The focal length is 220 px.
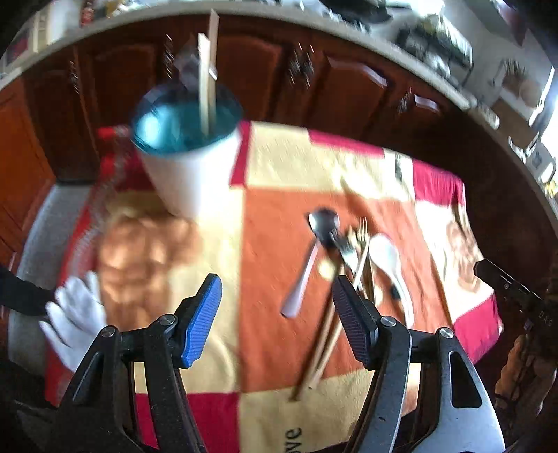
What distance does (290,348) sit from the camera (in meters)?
0.20

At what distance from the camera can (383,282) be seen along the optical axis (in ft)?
0.89

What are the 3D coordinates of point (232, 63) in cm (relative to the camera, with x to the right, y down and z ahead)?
(-13.6, -50.8, 51.2)

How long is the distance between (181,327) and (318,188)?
304 mm

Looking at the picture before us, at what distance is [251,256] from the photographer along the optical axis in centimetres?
25.4

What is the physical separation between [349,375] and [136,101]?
3.013 ft

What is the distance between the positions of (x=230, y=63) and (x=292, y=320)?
695 millimetres

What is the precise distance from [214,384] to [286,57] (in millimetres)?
772

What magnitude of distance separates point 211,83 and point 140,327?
286 millimetres

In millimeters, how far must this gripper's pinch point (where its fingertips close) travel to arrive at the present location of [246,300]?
107

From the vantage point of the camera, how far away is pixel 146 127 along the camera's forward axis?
7.50 inches

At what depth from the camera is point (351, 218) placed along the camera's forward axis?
0.32 metres

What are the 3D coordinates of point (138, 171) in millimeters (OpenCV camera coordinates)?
(-222, -91, 288)

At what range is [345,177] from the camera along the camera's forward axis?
1.159ft

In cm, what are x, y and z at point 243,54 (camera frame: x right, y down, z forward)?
(-9.9, -52.7, 49.1)

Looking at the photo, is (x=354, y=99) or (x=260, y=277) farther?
(x=354, y=99)

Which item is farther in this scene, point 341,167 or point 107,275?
point 341,167

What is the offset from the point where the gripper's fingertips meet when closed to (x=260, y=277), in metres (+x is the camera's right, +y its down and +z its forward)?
(-0.018, 0.022, 0.111)

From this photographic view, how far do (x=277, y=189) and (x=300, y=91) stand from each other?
0.51m

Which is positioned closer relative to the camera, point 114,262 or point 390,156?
point 114,262

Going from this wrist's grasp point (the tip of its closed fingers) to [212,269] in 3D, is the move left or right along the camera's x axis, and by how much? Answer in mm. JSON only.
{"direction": "left", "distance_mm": 72}

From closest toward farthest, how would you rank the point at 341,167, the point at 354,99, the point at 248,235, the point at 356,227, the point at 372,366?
the point at 372,366 < the point at 248,235 < the point at 356,227 < the point at 341,167 < the point at 354,99

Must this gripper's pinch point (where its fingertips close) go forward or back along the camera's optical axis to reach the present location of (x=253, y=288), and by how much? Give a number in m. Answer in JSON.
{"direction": "forward", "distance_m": 0.101}

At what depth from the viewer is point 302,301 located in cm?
23.4

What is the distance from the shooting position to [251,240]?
0.27m

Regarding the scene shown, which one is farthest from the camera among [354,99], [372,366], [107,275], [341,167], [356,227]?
[354,99]

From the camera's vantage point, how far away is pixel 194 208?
0.806ft
